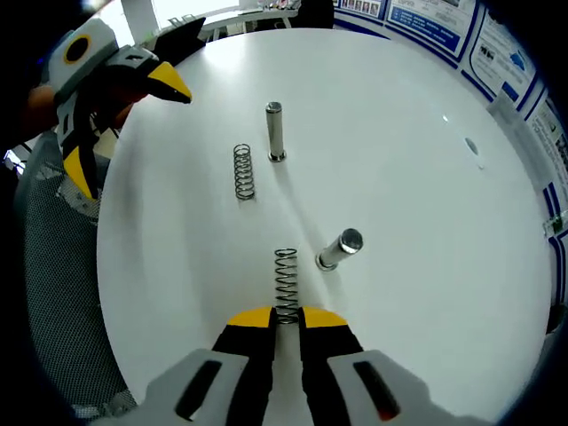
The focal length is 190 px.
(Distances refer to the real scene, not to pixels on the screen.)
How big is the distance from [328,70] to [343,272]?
31.5cm

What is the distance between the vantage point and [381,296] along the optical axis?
121 mm

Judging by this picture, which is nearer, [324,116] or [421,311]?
[421,311]

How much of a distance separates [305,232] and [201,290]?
91 mm

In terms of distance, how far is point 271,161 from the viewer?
0.163m

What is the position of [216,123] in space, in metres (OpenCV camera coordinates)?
(-0.083, -0.112, 0.187)

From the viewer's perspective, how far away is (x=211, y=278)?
127 millimetres

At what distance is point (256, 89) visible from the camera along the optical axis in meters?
0.213

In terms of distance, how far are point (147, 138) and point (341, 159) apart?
0.820 feet

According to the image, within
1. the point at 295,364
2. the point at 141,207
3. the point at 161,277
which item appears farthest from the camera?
the point at 141,207

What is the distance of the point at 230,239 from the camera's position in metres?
0.138

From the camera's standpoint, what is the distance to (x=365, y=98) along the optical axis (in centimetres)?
20.8

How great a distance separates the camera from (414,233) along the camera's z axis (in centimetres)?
13.8

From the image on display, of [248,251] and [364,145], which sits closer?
[248,251]

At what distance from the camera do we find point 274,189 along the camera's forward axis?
15.3 cm

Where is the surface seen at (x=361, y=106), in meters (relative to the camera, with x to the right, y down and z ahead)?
(0.097, -0.147, 0.199)

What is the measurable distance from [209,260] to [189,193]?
0.214ft
